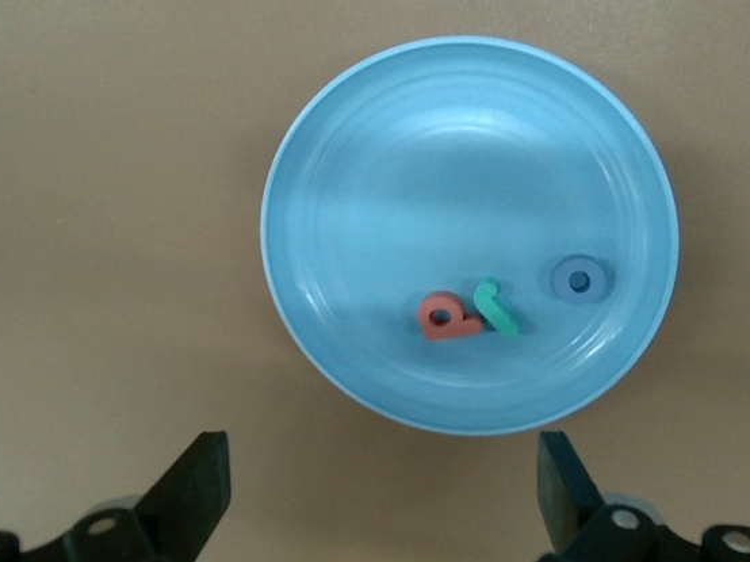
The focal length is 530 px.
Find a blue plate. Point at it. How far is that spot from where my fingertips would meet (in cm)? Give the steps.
Where the fingertips would meet: pixel (385, 442), depth ≈ 16.4 cm
Blue plate: pixel (360, 157), depth ≈ 26.2 cm
Forward = object depth - fingertip depth = 26.2 - 16.4 = 9.8 cm
Right of the fingertips ≈ -1.8 cm
Down from the fingertips ≈ -10.5 cm
Distance = √(forward² + right² + down²) = √(9.8² + (-1.8)² + (-10.5)²) = 14.5 cm
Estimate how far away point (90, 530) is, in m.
0.101
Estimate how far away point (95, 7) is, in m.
0.268
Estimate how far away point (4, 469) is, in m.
0.382
